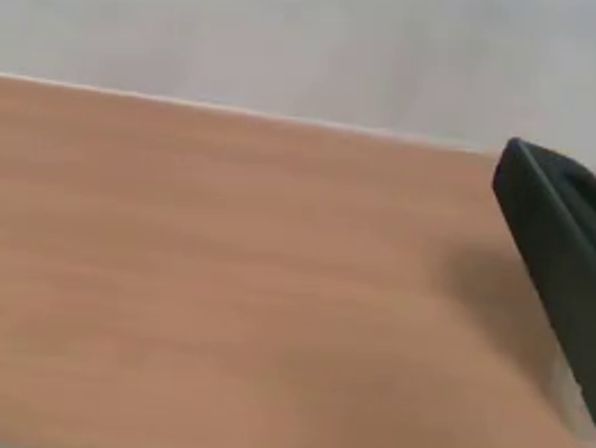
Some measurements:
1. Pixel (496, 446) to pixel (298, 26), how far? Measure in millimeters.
598 mm
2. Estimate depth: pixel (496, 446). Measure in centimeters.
Close to 59.9 cm.
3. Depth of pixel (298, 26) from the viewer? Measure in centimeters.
The camera is 98.8 cm from pixel (298, 26).
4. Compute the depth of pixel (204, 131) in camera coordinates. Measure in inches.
Approximately 38.0 in.
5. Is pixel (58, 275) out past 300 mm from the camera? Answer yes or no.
yes
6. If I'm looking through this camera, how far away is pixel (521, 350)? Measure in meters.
Approximately 0.714 m.
